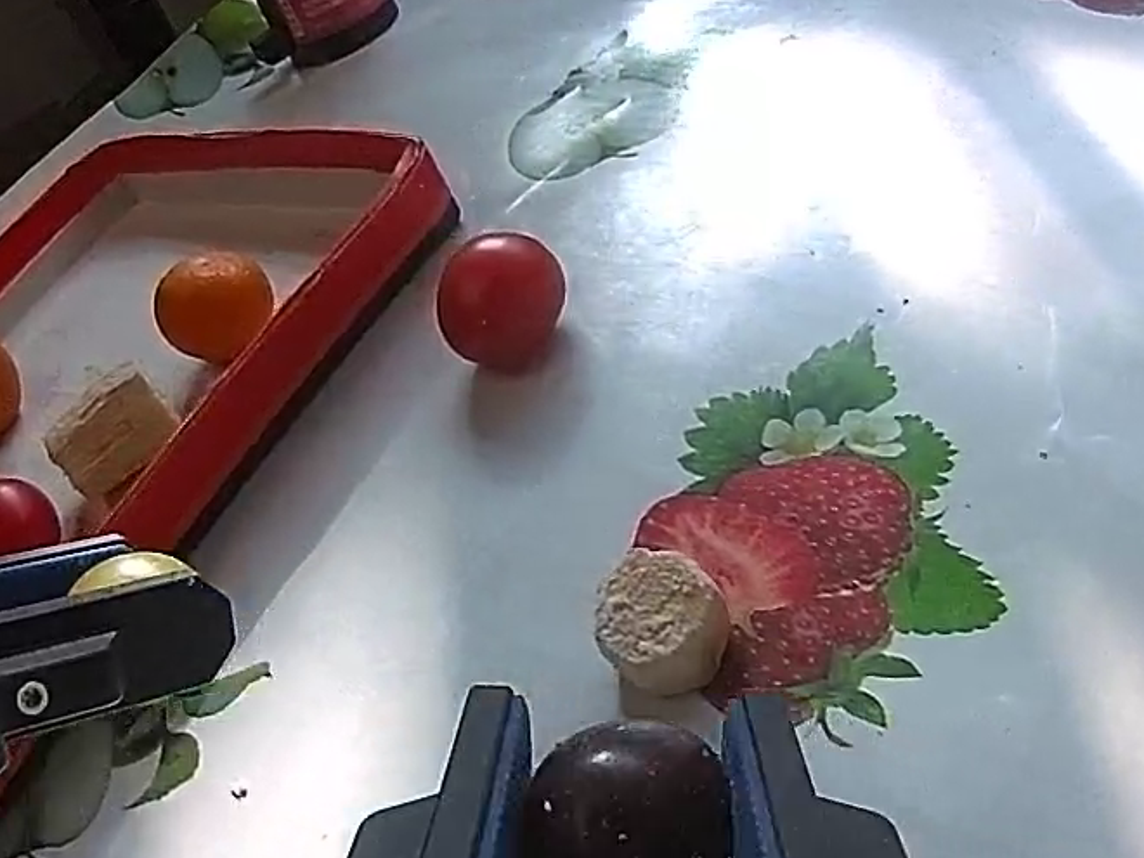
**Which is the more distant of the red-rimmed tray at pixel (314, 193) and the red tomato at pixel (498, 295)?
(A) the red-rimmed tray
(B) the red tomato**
(A)

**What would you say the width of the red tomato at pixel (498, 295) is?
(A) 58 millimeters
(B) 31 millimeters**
(B)

